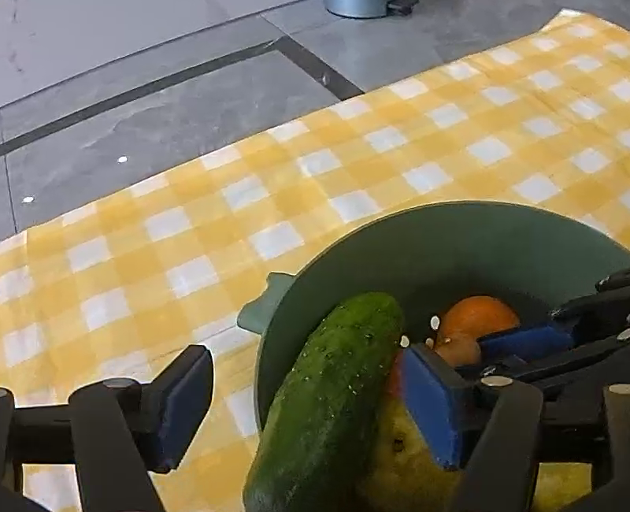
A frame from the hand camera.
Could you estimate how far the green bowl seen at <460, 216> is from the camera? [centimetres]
Around 26.4 cm
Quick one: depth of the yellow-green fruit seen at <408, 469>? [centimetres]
Around 19.5 cm
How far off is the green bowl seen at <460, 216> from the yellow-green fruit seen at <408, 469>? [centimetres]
Around 12.1 cm
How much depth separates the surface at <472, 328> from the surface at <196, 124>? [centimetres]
Around 98.1 cm
